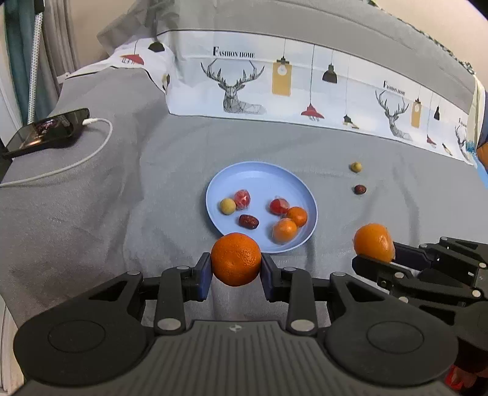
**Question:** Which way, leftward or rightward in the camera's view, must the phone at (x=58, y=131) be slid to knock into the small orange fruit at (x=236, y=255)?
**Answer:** Rightward.

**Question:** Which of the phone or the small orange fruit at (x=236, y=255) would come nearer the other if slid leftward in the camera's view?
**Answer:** The small orange fruit.

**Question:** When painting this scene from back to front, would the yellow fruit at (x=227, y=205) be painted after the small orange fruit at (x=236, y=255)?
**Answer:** No.

